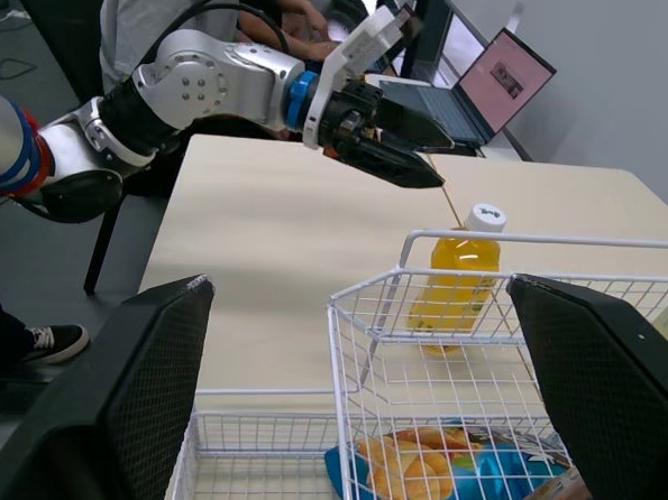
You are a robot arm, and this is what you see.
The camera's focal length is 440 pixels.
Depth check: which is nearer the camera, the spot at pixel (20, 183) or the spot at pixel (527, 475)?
The spot at pixel (527, 475)

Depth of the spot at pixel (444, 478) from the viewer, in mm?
253 millimeters

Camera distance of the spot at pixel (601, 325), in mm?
72 millimeters

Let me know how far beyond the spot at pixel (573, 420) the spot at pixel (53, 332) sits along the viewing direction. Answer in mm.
1064 millimeters

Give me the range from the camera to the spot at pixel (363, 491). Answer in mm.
275 millimeters

